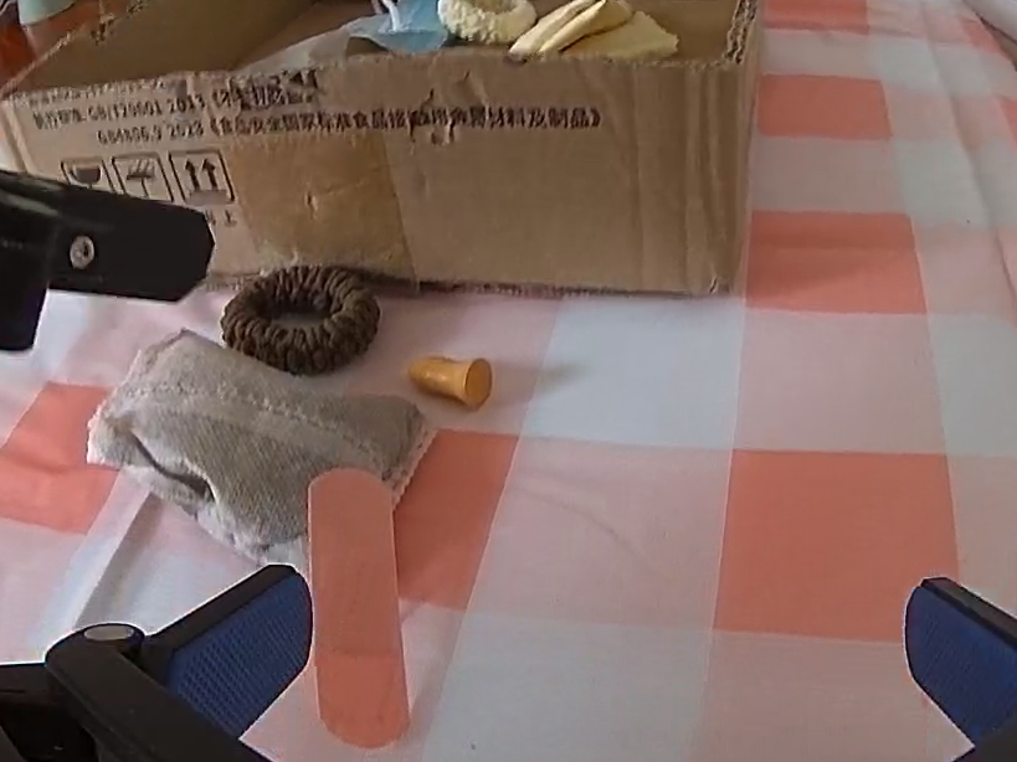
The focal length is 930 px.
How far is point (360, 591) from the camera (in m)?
0.190
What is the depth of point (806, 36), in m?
0.418
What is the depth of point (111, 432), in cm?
20.5
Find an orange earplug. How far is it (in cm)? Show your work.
Location: (455, 379)
Edges: (410, 381), (492, 384)
Size in the image = √((492 − 410)² + (384 − 381)²) = 82 px
Physical size ≈ 2.3 cm
Distance = focal length × physical size ÷ size in the image = 930 × 2.3 ÷ 82 = 26.1 cm
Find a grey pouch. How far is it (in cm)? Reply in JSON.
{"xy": [260, 441], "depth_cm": 20.9}
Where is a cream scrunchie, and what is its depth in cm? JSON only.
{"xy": [479, 13], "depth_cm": 37.8}
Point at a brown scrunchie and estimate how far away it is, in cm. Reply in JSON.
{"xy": [299, 319], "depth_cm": 27.1}
